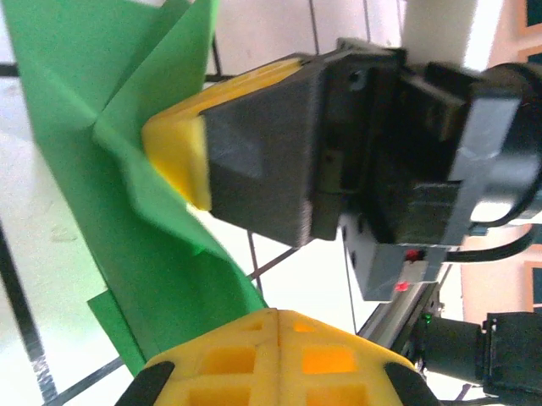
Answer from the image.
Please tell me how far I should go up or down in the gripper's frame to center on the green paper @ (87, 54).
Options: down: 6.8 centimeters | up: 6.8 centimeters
up: 6.8 centimeters
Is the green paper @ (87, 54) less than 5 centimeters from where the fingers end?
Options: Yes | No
No
